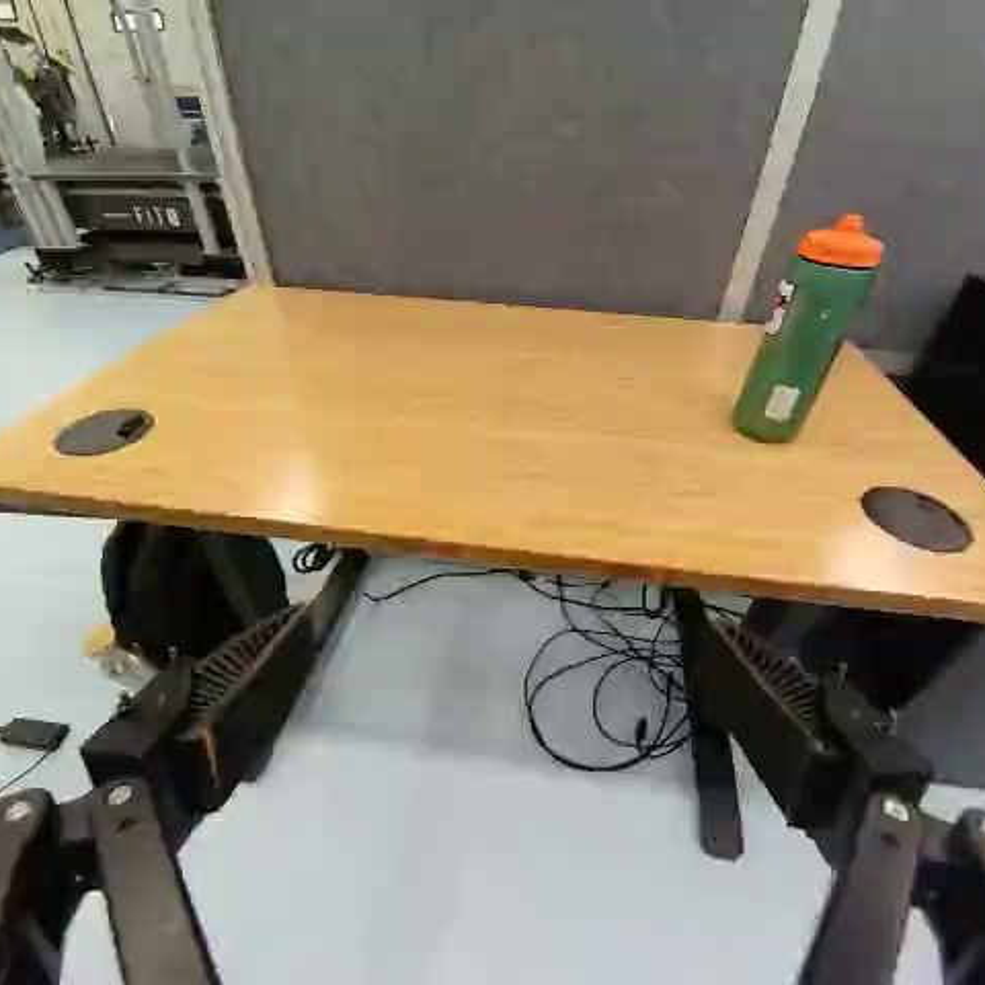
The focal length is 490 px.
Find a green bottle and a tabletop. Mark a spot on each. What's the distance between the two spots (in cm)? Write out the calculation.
Green bottle: at (803, 339), depth ≈ 46.0 cm
Tabletop: at (444, 403), depth ≈ 58.2 cm
Offset across the image ≈ 35.6 cm
Depth offset = 58.2 - 46.0 = 12.2 cm
Distance = sqrt(offset across the image^2 + depth offset^2) = sqrt(35.6^2 + 12.2^2) = 37.6 cm
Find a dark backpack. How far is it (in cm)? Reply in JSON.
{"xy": [189, 589], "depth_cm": 81.3}
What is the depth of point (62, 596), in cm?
115.0
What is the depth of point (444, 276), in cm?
85.5
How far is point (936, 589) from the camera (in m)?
0.377
